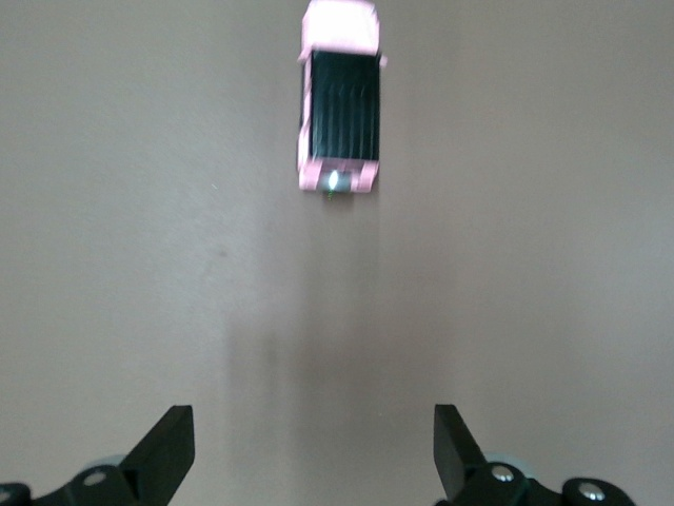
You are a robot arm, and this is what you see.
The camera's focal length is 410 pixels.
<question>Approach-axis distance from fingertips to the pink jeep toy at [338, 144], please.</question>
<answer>3.9 inches</answer>
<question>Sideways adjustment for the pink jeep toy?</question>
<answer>right by 0.4 inches</answer>
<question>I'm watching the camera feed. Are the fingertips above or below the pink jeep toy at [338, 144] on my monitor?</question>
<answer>below</answer>
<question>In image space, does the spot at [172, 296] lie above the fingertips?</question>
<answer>yes</answer>
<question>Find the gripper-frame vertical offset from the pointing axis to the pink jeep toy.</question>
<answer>up by 4.9 inches</answer>
